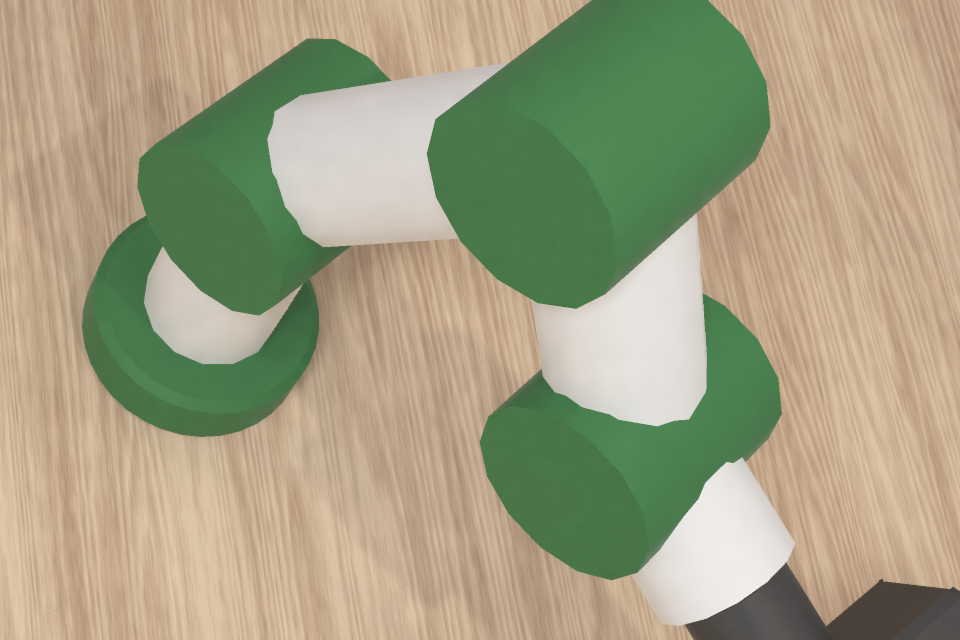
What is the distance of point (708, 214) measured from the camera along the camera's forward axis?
1111mm

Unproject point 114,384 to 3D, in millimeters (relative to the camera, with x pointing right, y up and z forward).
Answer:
(-161, -29, 934)

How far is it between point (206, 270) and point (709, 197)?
0.230m

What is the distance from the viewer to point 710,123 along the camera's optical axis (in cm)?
68.2

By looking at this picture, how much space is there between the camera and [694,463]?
76.6 cm

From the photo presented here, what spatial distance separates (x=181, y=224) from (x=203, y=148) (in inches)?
1.84

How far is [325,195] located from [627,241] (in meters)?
0.154

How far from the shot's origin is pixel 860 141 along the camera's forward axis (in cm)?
117.1

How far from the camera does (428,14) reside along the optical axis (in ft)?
3.617

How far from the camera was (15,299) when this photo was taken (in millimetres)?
950

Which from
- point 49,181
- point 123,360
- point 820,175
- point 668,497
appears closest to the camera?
point 668,497

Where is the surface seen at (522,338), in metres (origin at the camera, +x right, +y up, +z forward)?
(0.021, -0.009, 1.037)

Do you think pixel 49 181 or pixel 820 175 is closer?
pixel 49 181

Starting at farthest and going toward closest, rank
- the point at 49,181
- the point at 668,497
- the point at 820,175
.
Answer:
the point at 820,175 > the point at 49,181 > the point at 668,497

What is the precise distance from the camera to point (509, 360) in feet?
3.376

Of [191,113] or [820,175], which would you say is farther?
[820,175]

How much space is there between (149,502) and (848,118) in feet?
1.537

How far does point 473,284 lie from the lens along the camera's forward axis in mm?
1041

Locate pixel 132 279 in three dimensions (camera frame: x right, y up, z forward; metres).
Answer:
(-0.154, 0.018, 0.936)

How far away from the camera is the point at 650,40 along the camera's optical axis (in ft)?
2.229

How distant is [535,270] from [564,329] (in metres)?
0.043

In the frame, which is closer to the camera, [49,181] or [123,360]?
[123,360]

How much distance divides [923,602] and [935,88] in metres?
0.465
